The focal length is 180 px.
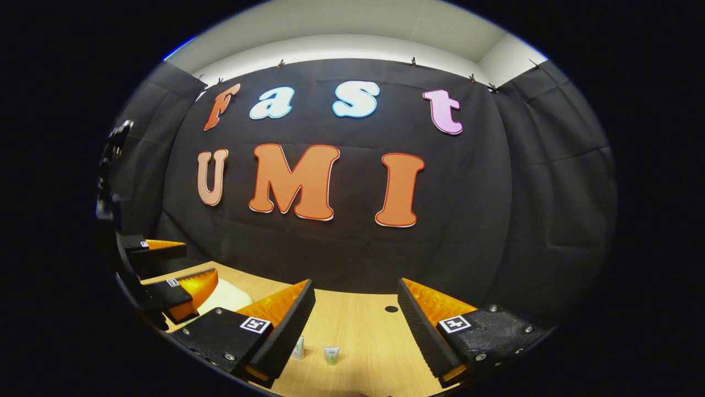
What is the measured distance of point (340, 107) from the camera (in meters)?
0.586

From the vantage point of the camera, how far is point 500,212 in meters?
0.589

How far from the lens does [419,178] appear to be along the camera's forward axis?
0.605m

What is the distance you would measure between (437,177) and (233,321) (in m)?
0.696

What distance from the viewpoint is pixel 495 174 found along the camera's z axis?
1.881 ft

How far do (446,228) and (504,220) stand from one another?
1.052 feet

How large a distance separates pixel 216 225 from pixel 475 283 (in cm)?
122.9

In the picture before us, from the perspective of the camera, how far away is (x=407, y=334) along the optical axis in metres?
0.431

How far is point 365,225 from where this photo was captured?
25.07 inches

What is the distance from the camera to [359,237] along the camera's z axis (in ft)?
2.112

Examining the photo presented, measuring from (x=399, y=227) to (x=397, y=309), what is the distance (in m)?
0.360

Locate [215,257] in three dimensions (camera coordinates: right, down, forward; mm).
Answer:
(-665, 236, 696)

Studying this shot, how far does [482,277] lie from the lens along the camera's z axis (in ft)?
2.056

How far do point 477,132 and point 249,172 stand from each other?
984mm

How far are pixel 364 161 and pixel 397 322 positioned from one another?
2.111 ft

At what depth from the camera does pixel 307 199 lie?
632 mm

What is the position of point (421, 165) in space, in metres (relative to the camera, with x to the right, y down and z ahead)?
(0.260, -0.207, 0.595)

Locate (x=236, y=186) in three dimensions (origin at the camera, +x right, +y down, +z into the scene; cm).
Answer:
(-47.8, -14.3, 65.3)
